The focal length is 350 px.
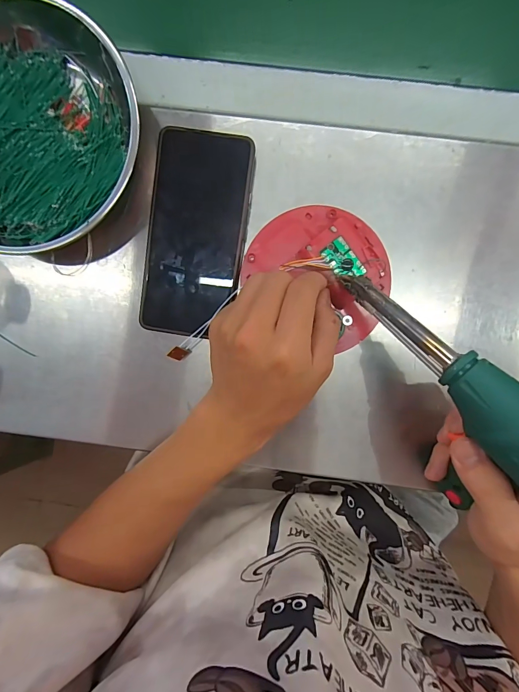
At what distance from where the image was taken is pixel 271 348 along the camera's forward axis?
0.707 feet

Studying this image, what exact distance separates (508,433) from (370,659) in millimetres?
169

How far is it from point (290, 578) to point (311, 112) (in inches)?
14.44

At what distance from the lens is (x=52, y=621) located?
0.720ft

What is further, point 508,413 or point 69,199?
point 69,199

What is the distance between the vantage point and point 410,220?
0.29 m

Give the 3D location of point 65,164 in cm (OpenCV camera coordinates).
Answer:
(-15.6, -14.6, 27.9)

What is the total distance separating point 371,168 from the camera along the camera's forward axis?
0.940ft

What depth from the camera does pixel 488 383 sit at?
19.0 cm

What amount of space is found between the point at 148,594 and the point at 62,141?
386 mm

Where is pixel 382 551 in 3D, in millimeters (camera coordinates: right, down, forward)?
(122, 204, 344)

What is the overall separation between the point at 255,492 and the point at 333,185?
302 millimetres

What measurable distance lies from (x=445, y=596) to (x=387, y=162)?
38.0 centimetres

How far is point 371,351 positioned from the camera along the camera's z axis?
0.37 m

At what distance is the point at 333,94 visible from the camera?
0.28 m

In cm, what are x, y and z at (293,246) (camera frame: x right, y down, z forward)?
(2.9, -8.3, 29.1)

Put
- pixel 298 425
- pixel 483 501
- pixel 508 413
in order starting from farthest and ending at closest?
1. pixel 298 425
2. pixel 483 501
3. pixel 508 413

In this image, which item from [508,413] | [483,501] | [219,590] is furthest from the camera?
[219,590]

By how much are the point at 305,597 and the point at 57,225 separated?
0.33 metres

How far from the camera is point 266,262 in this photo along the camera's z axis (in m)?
0.29

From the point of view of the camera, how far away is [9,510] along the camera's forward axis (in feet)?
3.88

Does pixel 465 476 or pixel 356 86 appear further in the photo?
pixel 356 86

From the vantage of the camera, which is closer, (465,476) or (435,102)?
(465,476)
